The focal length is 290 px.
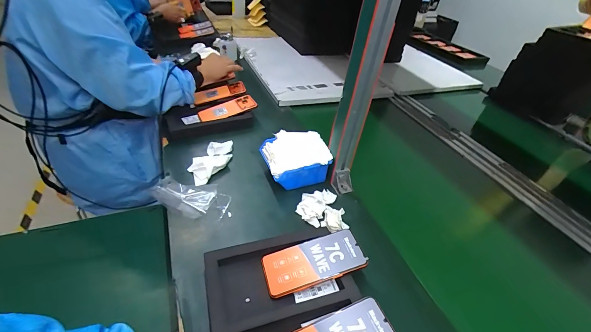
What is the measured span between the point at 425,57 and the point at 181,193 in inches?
51.05

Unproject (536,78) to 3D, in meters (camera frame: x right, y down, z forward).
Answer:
(0.834, -0.304, 0.992)

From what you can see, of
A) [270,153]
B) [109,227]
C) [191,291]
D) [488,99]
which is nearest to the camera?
[191,291]

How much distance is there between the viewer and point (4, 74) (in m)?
0.620

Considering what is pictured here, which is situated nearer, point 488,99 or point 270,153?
point 270,153

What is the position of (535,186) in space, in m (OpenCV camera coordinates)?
(0.614, 0.054, 0.732)

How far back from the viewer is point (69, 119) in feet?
2.301

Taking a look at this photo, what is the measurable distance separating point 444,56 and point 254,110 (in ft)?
3.662

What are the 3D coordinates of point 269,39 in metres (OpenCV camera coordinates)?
(-0.116, -0.577, 1.300)

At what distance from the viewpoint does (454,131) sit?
0.902 metres

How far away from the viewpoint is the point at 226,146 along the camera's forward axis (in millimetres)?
721

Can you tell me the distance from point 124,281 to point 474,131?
53.11 inches

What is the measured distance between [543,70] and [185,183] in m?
1.185

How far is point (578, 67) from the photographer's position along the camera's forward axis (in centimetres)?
89.0

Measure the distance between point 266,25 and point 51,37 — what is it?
103.8 cm

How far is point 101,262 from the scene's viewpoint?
0.683m

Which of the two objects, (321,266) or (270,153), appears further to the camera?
(270,153)

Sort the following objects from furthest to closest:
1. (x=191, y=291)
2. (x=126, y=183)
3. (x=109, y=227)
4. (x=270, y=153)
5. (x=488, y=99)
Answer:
(x=488, y=99), (x=126, y=183), (x=109, y=227), (x=270, y=153), (x=191, y=291)

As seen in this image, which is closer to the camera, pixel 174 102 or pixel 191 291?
pixel 191 291

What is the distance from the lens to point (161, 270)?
0.689 m

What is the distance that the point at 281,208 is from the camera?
1.981 ft

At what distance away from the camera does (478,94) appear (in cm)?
115.3

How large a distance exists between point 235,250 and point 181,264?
0.319ft
